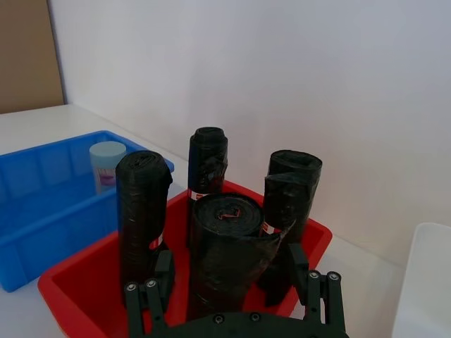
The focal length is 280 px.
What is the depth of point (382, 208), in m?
0.365
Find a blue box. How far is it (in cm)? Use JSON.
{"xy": [68, 210], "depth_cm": 29.3}
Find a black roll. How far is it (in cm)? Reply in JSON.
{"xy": [230, 255], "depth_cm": 16.1}
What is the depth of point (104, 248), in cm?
25.7
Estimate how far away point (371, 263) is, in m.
0.374
